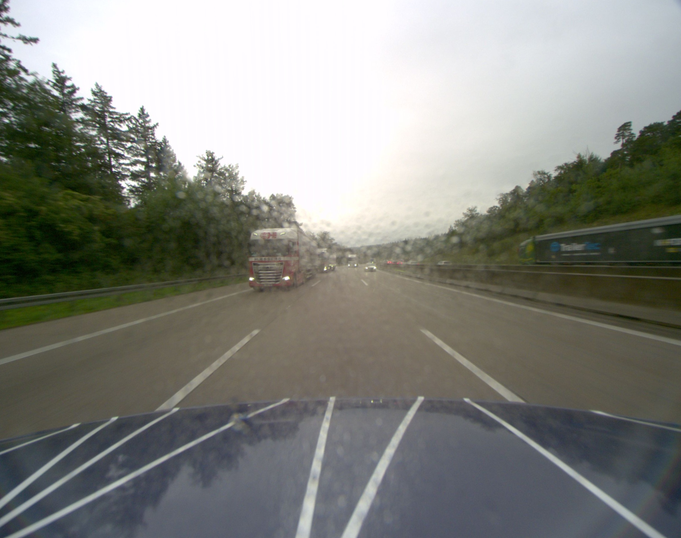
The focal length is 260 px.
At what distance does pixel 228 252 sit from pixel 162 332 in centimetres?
2527

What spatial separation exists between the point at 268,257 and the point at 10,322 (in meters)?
9.50

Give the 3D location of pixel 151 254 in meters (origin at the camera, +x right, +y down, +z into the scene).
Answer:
(-14.09, -1.07, 18.90)

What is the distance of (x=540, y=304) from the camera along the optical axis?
9153mm

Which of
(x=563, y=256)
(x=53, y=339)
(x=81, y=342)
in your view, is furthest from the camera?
(x=563, y=256)

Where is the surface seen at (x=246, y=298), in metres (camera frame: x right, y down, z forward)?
(-4.81, 1.47, 13.09)

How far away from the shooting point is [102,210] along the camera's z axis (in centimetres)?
1590

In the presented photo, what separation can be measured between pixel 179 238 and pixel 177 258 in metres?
1.72

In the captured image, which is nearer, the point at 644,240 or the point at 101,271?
the point at 101,271

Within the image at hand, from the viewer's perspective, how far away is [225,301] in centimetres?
1203

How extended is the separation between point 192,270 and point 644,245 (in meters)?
34.1

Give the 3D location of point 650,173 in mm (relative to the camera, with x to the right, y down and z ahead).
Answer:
(53258, -16352, 46497)

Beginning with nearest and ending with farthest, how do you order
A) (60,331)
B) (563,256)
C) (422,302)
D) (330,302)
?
(60,331) < (422,302) < (330,302) < (563,256)

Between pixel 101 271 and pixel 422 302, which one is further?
pixel 101 271

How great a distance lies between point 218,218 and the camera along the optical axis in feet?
82.2

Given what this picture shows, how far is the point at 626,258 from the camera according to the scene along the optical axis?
64.2 feet

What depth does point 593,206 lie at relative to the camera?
137ft

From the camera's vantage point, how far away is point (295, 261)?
16.2 metres

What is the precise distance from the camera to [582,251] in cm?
2307

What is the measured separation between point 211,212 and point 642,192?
188 feet

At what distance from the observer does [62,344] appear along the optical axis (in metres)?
5.70

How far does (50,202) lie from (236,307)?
12.5 meters

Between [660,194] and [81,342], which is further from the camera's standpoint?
[660,194]
